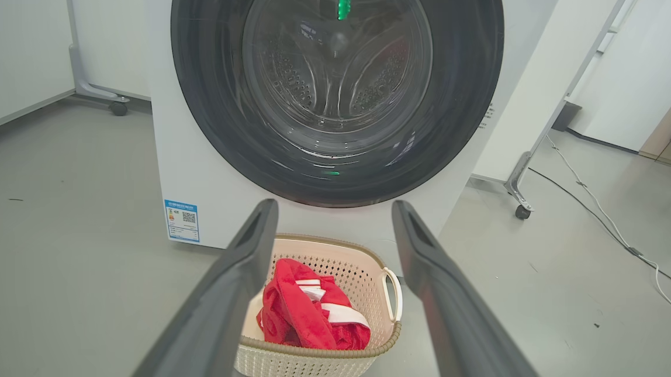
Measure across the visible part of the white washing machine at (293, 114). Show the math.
True span ≈ 59.8 cm
Endpoints: (153, 114), (500, 114)
Span in pixels = 500 − 153 = 347 px
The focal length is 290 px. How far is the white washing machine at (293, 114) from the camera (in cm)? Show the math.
Depth = focal length × true span ÷ span in pixels = 290 × 59.8 ÷ 347 = 50.0 cm
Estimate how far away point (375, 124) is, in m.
0.517
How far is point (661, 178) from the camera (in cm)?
243.6
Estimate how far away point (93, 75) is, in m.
1.054
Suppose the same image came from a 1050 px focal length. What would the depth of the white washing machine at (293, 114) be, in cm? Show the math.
Depth = focal length × true span ÷ span in pixels = 1050 × 59.8 ÷ 347 = 181.0 cm
